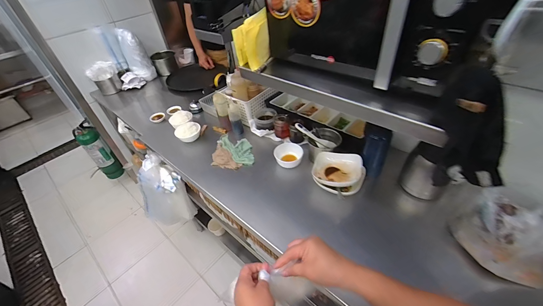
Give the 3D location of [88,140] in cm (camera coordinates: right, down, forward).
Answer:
(-132.7, -9.1, 173.0)

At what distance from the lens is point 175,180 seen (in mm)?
1221

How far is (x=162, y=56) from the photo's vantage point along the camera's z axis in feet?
5.52

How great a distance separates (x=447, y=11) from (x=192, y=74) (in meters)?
1.51

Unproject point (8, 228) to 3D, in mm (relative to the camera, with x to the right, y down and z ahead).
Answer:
(-2131, 611, 1935)

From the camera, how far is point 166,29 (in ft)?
5.83

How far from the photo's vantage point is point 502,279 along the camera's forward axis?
539 mm

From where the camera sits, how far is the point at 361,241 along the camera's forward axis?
2.416 feet

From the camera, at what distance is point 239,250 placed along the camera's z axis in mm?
1347

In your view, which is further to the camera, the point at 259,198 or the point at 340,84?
the point at 259,198

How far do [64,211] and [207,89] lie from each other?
174.5cm

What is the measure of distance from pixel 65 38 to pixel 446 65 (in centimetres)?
187.0

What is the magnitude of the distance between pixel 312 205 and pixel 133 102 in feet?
4.87

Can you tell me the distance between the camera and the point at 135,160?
176.0 cm

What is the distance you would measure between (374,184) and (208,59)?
4.522 ft

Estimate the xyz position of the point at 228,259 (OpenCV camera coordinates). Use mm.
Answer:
(-264, 651, 1462)

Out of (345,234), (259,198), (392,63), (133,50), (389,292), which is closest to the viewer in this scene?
(389,292)

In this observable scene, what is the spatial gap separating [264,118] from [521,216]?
33.92 inches

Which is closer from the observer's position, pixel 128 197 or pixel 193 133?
pixel 193 133

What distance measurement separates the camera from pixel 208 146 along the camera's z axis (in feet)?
3.44

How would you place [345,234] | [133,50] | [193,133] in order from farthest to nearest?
[133,50]
[193,133]
[345,234]

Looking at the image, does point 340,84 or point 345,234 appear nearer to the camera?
point 340,84

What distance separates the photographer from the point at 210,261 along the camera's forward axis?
5.046 ft
